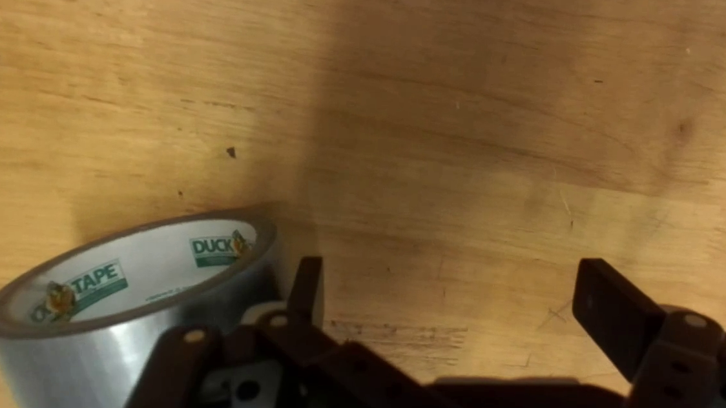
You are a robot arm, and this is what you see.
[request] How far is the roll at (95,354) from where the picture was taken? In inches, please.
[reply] About 4.8in.
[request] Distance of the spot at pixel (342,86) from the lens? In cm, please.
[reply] I'd estimate 19.1cm.
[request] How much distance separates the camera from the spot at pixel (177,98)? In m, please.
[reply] About 0.186m from the camera.
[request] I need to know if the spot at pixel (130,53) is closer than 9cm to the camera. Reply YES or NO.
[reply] NO
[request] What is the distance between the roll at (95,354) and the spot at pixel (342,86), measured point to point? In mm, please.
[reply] About 126mm, straight-line.
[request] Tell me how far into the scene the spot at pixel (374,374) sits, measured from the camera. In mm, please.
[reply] 89mm, roughly.
